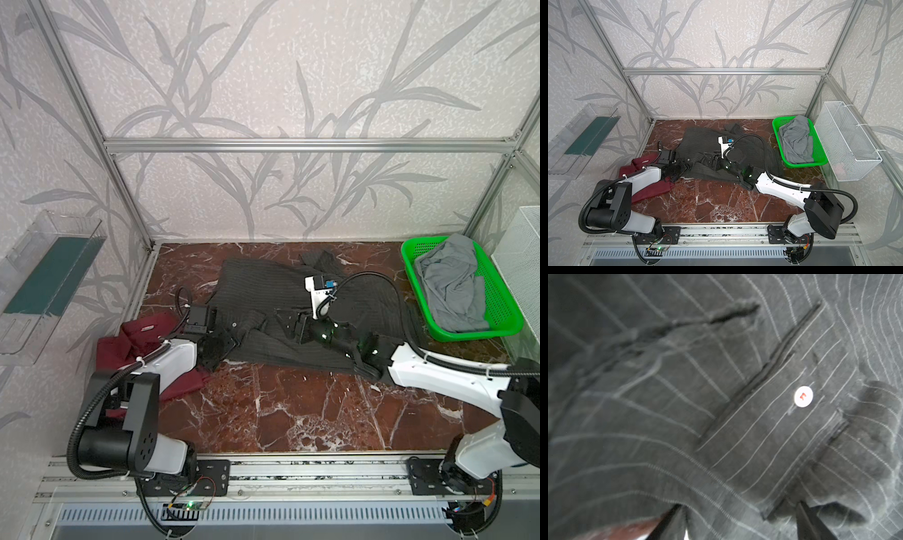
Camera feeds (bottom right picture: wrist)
For alignment with the white button at (803, 396), the direction of travel is right.
In my own camera frame, to point at the white button at (803, 396) I have to go up.
Projected onto the approach axis, the distance from the fingertips to the white button at (803, 396) comes to 0.04 meters.
